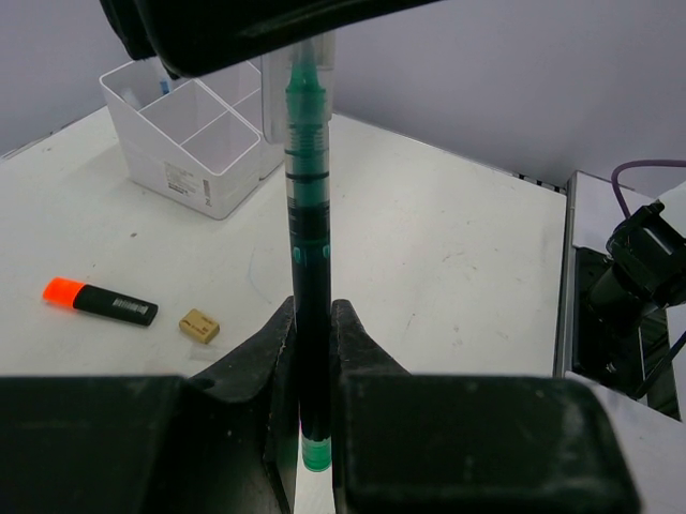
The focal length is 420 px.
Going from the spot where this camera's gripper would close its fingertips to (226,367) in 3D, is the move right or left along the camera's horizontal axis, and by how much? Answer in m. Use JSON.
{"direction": "left", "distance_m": 0.017}

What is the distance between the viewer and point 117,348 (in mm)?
388

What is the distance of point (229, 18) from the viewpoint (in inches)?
2.36

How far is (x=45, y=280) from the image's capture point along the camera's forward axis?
425 millimetres

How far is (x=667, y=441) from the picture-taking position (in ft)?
1.334

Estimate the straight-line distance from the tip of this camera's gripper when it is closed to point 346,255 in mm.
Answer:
358

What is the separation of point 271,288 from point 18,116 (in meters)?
0.440

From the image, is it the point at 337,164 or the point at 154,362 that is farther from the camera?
the point at 337,164

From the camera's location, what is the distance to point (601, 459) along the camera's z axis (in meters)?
0.031

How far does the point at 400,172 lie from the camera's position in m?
0.630

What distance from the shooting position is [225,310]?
0.433 m

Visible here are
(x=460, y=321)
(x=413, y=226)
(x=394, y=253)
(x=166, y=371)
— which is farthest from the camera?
(x=413, y=226)

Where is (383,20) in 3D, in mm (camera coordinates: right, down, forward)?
(74, -371, 644)

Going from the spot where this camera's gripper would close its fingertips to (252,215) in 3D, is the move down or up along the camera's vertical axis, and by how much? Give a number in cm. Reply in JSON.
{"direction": "up", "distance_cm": 7.3}

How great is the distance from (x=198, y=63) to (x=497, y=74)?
68.0 centimetres

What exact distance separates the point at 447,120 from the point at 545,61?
0.165 meters

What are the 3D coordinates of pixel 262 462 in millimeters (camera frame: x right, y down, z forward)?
(-11, 29, 61)

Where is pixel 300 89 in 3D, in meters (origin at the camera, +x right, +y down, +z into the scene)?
(-0.007, -0.034, 0.084)

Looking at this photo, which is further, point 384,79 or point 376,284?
point 384,79

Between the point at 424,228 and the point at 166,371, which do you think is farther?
the point at 424,228

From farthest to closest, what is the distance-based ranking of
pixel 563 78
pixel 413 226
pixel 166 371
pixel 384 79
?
pixel 384 79, pixel 563 78, pixel 413 226, pixel 166 371

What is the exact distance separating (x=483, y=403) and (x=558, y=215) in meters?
0.667

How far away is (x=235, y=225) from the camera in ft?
1.685

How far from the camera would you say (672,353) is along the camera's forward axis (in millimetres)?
430

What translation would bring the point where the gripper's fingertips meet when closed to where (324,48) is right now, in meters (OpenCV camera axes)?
(0.003, -0.058, -0.067)

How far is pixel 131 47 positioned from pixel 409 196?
0.548 metres

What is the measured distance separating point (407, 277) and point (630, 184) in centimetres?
45.5
